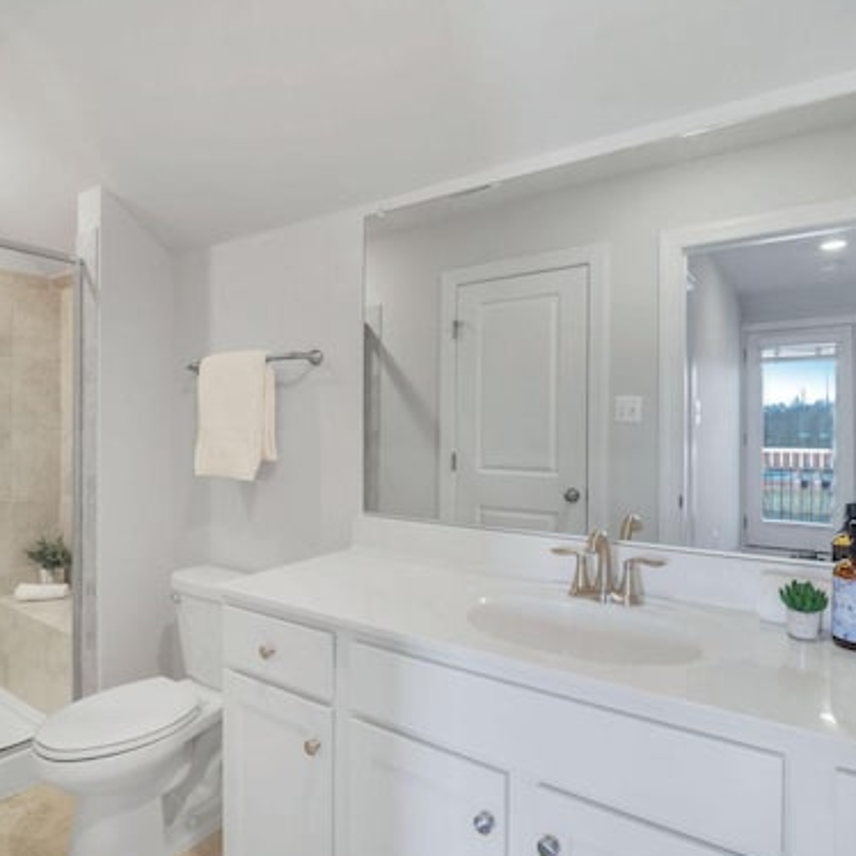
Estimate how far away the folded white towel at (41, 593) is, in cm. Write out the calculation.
Endpoints: (13, 592), (69, 592)
Physical size ≈ 22.5 cm
Apparent size = 69 - 13 = 56 px
Focal length ≈ 600 px
Depth = focal length * physical size / apparent size = 600 * 22.5 / 56 = 241.1 cm
